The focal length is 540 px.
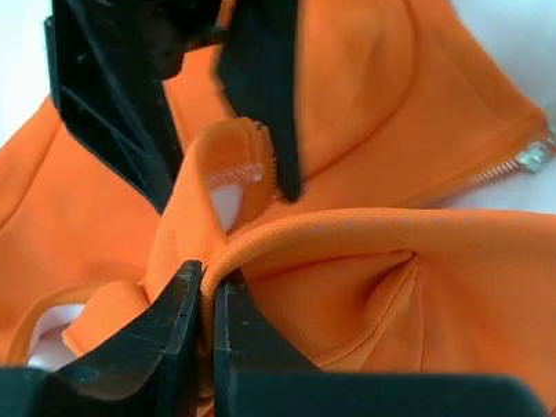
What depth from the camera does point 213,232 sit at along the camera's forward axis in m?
0.154

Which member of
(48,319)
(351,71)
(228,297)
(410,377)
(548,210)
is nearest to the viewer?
(410,377)

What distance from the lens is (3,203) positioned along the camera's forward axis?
0.473 meters

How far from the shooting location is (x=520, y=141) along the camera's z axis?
0.291 meters

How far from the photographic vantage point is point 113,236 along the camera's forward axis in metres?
0.441

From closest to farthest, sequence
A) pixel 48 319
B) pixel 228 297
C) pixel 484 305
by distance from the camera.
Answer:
pixel 228 297 < pixel 484 305 < pixel 48 319

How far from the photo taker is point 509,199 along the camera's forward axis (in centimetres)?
29.1

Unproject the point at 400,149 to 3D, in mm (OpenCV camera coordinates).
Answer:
(71, -34, 325)

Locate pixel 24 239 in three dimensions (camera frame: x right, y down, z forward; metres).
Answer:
(-0.227, 0.028, 0.466)

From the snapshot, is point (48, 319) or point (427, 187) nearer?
point (427, 187)

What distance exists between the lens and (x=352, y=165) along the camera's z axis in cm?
34.1

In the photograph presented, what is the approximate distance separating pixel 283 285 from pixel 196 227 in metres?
0.030

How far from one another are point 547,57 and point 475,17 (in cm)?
4.9

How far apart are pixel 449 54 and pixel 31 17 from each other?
0.513 metres

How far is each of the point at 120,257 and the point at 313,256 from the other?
315mm

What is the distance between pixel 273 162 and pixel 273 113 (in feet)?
0.062

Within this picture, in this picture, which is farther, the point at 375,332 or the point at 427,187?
the point at 427,187

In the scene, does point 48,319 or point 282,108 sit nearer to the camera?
point 282,108

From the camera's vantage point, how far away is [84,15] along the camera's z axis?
15.9 cm

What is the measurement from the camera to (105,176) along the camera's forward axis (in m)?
0.449

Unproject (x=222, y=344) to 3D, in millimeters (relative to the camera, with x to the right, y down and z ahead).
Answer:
(-9, 22, 87)

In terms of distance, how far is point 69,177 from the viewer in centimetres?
46.2

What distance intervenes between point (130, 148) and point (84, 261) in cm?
27.9
